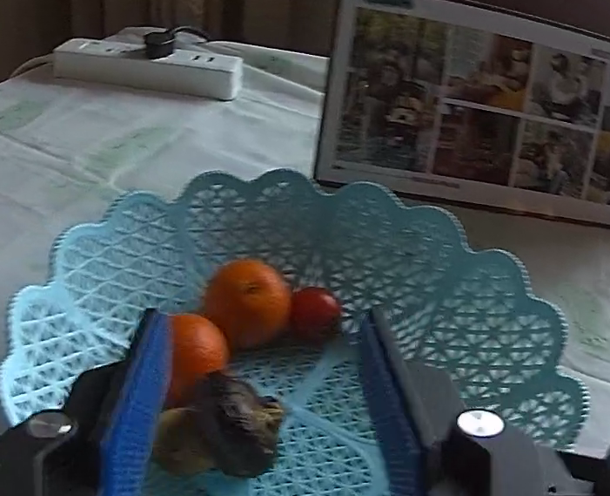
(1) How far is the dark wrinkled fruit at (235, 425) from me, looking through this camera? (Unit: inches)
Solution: 6.6in.
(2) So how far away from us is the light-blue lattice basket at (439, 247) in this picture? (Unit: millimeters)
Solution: 259mm.
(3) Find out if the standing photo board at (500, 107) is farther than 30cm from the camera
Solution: Yes.
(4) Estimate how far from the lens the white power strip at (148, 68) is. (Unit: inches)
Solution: 17.9in.
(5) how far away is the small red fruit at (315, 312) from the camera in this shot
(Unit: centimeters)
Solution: 24.5cm.
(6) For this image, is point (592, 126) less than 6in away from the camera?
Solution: No.
